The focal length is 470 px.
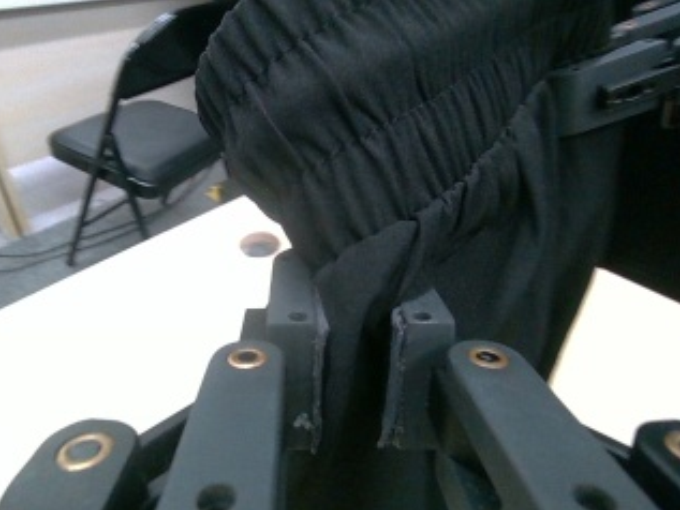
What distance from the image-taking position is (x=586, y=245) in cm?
17.2

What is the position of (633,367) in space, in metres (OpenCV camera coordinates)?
(0.261, 0.101, 0.440)

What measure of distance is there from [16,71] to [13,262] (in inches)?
22.06

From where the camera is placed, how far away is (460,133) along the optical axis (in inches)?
4.64

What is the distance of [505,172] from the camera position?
0.369 feet

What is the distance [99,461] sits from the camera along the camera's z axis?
5.2cm

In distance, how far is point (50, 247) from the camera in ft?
4.602

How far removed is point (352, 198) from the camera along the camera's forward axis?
0.090 metres

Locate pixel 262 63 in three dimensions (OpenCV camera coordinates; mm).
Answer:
(-15, -36, 86)

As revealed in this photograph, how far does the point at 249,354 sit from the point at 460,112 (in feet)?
0.272

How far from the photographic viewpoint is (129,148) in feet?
3.633

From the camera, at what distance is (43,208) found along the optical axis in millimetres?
1463

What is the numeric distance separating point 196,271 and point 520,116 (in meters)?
0.407

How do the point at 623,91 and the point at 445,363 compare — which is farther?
the point at 623,91

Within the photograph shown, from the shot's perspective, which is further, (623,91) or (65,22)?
(65,22)

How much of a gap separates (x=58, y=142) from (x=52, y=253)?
434 mm

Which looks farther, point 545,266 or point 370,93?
point 545,266

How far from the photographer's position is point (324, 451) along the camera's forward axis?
0.090m

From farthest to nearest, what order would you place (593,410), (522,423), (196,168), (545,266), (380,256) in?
(196,168) → (593,410) → (545,266) → (380,256) → (522,423)

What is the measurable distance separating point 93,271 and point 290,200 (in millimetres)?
433

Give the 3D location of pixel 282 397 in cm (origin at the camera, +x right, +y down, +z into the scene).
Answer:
(-0.8, 1.9, 6.3)

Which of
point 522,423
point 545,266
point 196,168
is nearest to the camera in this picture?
point 522,423

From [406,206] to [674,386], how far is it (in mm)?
450
